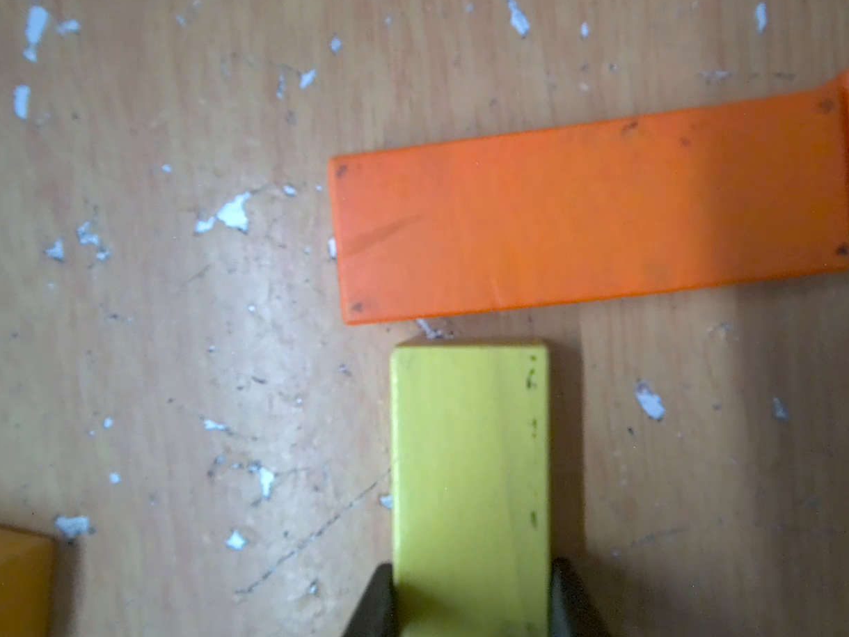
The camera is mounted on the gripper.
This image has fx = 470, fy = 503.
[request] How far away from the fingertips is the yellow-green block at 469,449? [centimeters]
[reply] 3.1
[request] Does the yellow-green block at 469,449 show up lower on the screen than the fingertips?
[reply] no
